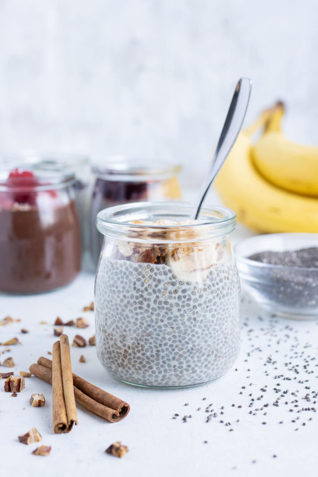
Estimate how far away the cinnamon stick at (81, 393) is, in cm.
41.6
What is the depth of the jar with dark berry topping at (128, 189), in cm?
59.2
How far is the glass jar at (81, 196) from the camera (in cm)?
64.9
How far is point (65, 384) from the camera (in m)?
0.421
